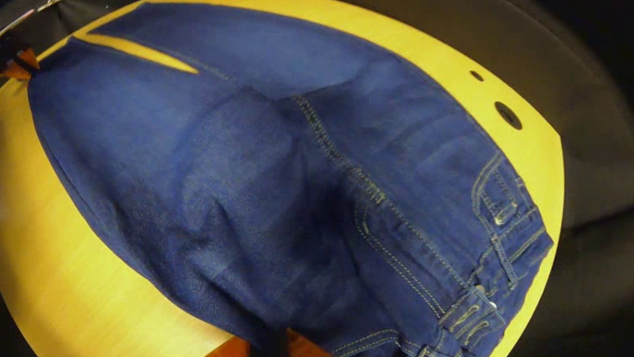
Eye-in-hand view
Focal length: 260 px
Operator: Depth of the surface at (x=270, y=144) minus depth of the surface at (x=298, y=303) (cm)? Just the number.
Robot: 3.7
Operator: Find how much deeper the surface at (x=310, y=83) is than the surface at (x=245, y=176) in this image. Report lengths in cm. Just the number.
Robot: 7.4
Operator: What's the distance from my viewpoint to the surface at (x=222, y=152) (cm)? Just the number.
Robot: 15.8
Operator: Which is closer: the surface at (x=257, y=138), the surface at (x=317, y=307)?
Robot: surface at (x=317, y=307)
